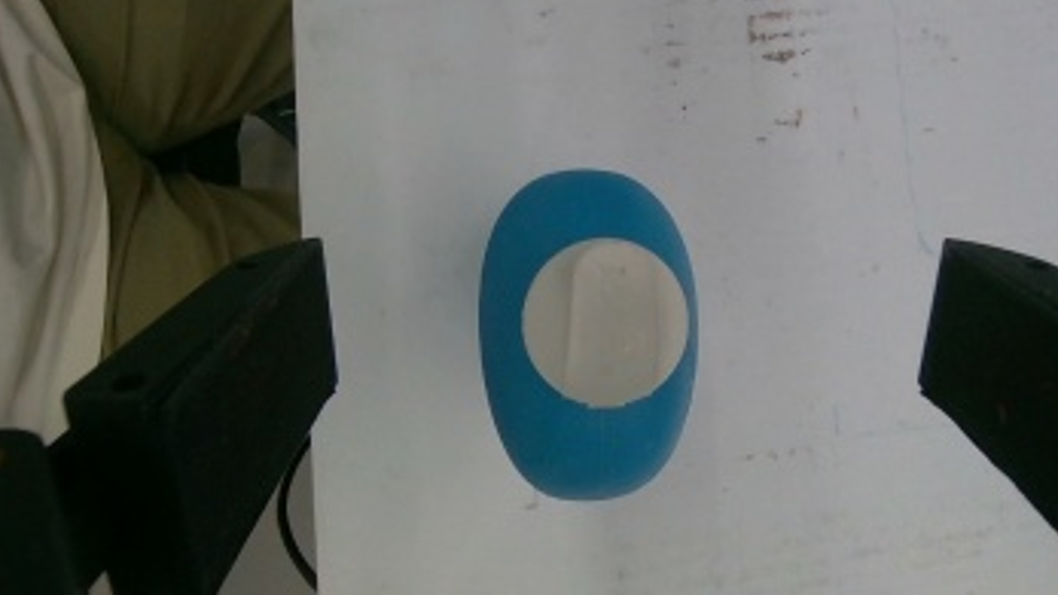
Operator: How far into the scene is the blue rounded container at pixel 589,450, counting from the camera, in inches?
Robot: In camera coordinates, the blue rounded container at pixel 589,450 has a depth of 6.0 in.
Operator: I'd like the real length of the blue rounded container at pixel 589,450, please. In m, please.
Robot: At its longest, the blue rounded container at pixel 589,450 measures roughly 0.080 m.
